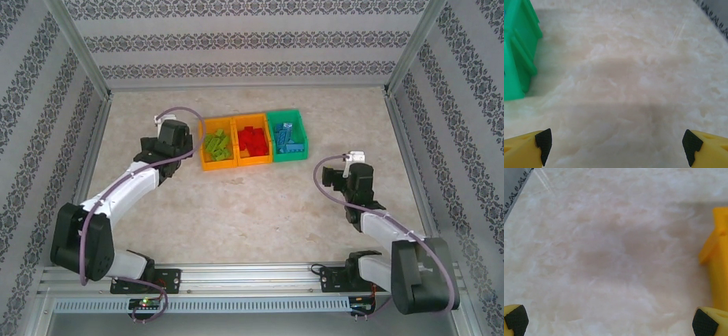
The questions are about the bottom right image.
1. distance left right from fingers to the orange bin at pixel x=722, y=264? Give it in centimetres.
It's 11.2 cm right.
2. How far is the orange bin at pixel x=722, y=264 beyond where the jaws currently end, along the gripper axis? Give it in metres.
I'd say 0.075 m.
